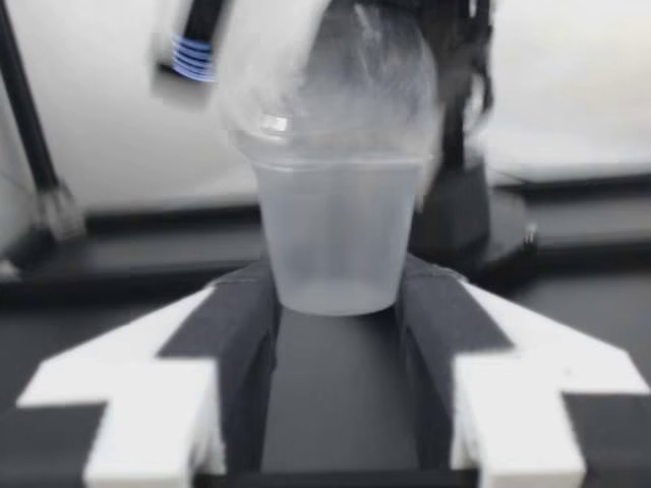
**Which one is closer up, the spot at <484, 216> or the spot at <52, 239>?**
The spot at <484, 216>.

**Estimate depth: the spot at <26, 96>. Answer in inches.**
Around 28.5 inches.

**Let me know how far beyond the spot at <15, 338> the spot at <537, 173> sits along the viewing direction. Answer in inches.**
Around 7.5 inches.

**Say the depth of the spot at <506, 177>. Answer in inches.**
Around 29.2 inches.

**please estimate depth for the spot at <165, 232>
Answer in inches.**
Around 28.7 inches.

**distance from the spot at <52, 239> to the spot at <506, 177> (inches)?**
Around 20.7 inches.

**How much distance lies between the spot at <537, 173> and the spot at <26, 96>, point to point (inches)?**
Around 22.9 inches.

